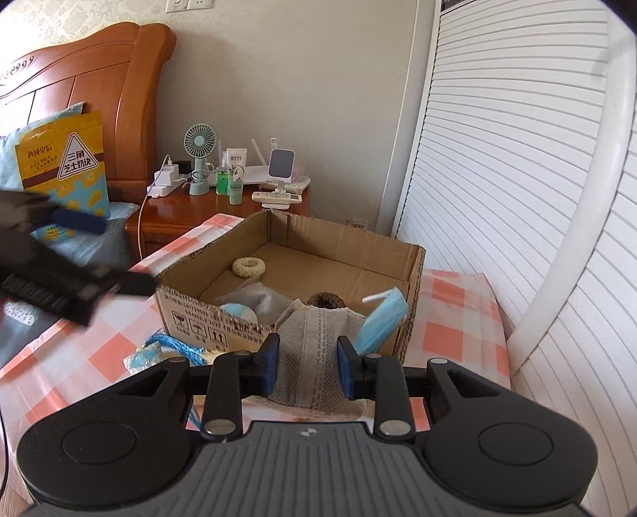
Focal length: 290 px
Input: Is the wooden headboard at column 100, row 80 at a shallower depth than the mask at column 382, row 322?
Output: no
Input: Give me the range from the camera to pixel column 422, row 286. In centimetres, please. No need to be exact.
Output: ~45 centimetres
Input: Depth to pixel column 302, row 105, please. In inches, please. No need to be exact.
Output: ~34 inches
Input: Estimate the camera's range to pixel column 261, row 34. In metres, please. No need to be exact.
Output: ~0.73 metres
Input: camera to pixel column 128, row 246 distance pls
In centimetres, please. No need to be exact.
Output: ~70 centimetres
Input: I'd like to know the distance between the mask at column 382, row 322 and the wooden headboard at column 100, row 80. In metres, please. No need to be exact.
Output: ~1.08 metres
